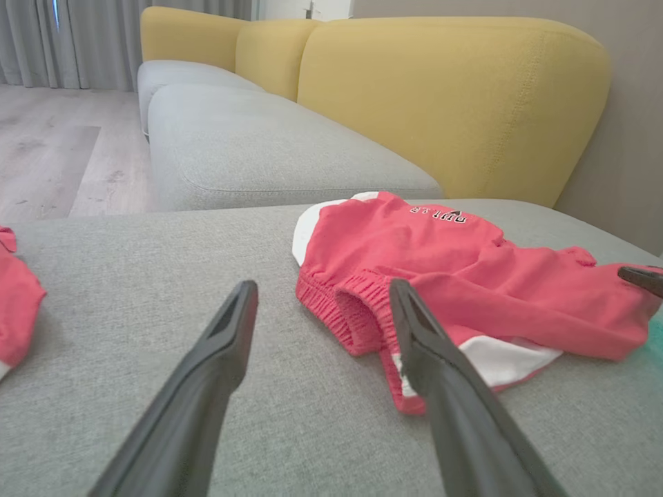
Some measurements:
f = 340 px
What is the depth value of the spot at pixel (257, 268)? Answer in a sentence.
The distance between the lens and the spot at pixel (257, 268) is 256 mm.

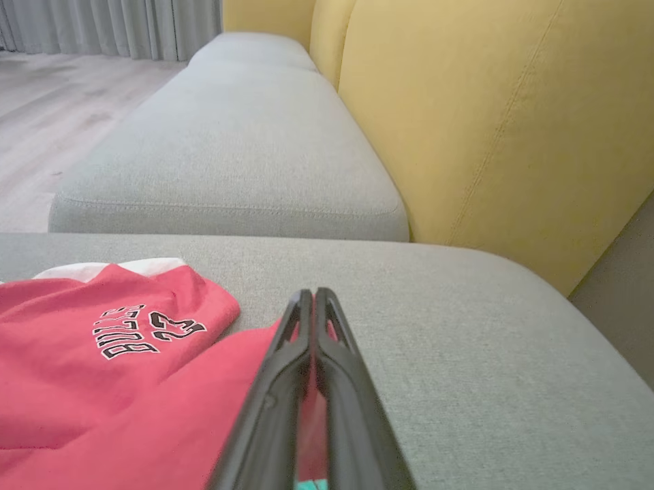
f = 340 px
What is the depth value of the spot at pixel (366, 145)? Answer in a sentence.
The distance between the lens and the spot at pixel (366, 145) is 730 mm.

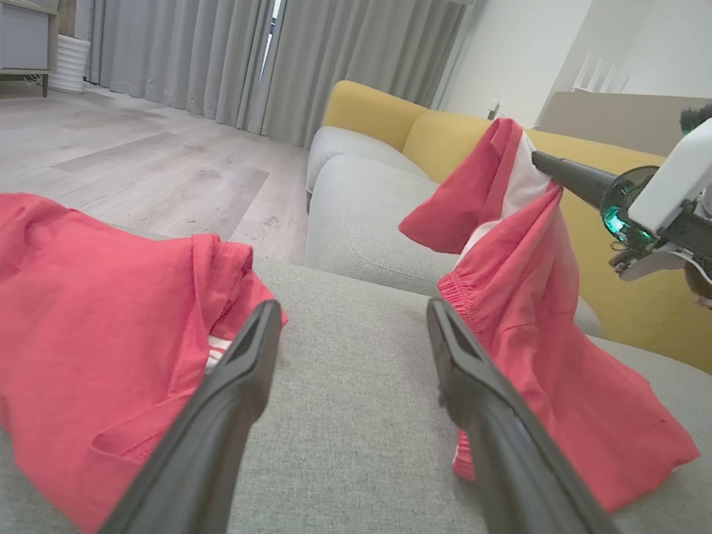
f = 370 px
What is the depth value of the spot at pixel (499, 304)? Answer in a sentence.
The distance between the lens and the spot at pixel (499, 304) is 265 mm.

